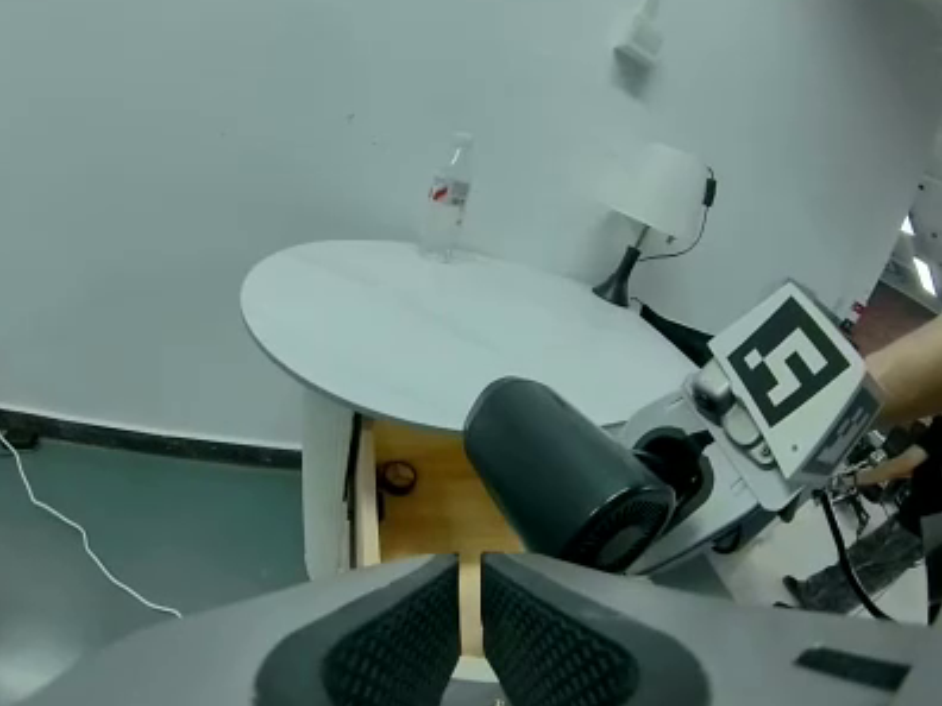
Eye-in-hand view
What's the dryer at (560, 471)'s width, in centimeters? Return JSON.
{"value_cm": 6.7}
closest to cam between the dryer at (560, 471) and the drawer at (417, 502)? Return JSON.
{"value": "dryer"}
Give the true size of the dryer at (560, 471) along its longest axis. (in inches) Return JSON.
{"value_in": 4.8}
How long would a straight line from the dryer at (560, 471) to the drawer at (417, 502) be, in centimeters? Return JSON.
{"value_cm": 37.4}
